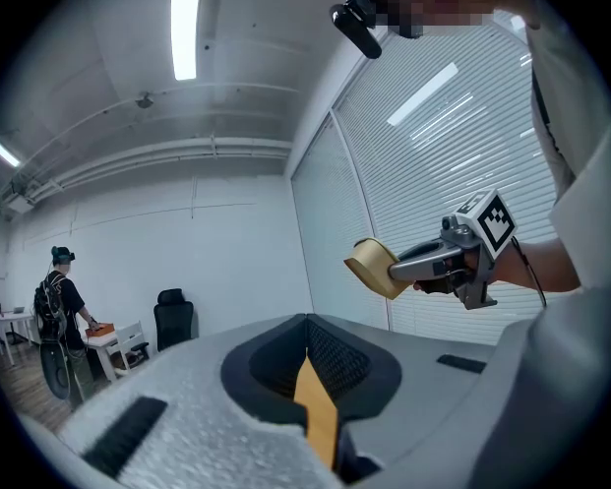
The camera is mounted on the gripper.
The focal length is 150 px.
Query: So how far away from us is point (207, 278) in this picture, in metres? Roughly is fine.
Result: 1.60m, roughly.
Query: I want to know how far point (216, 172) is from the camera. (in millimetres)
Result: I'd estimate 1863mm.
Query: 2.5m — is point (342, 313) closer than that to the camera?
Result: yes
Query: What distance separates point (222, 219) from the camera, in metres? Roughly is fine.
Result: Somewhere near 1.78m.
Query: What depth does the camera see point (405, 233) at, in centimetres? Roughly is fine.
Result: Looks like 66cm.
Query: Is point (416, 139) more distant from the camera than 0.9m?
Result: no
